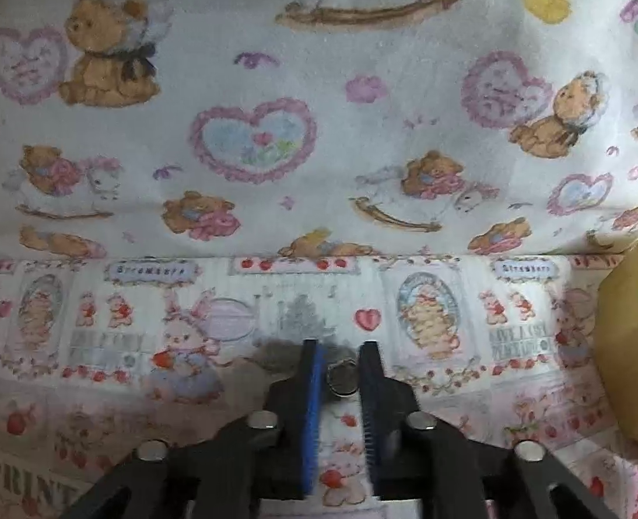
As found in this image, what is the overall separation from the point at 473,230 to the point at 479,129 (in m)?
0.057

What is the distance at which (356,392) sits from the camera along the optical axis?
0.125m

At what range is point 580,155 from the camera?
0.337ft

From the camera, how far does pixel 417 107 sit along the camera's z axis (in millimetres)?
90

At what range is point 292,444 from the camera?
73mm

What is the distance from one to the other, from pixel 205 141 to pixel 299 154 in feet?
0.093

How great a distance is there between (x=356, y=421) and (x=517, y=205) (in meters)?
0.106

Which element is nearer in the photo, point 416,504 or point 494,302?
point 416,504

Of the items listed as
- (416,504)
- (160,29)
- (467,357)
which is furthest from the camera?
(467,357)

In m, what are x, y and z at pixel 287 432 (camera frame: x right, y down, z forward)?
(-0.008, 0.041, 0.077)

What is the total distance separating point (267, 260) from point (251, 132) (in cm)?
6.5

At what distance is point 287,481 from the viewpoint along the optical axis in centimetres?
6.4

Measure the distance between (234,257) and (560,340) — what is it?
156 mm

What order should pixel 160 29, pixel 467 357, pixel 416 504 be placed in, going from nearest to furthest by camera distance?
pixel 160 29 → pixel 416 504 → pixel 467 357

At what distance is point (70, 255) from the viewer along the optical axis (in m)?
0.136

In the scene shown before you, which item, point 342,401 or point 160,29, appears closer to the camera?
point 160,29

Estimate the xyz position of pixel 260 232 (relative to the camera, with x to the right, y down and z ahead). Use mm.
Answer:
(-23, -11, 137)

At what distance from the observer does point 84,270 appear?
13.7cm

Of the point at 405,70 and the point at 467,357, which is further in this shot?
the point at 467,357

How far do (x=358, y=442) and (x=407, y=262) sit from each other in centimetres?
7.9

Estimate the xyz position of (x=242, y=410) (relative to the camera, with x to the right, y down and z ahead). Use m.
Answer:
(-0.027, 0.054, 0.117)

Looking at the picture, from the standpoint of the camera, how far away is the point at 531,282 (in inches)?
6.05

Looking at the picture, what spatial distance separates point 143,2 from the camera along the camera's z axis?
0.057 m
